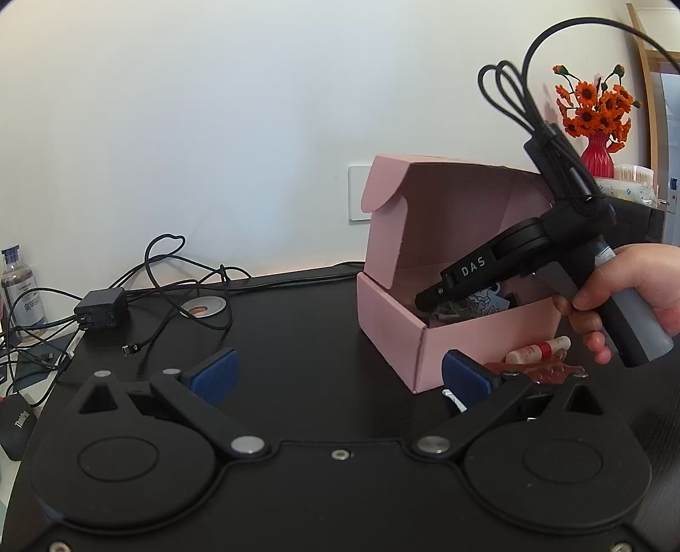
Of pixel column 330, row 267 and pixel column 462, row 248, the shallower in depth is pixel column 462, row 248.
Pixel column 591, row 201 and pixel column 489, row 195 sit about 5.4 inches from each other.
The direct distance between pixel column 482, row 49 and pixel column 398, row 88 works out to 10.3 inches.
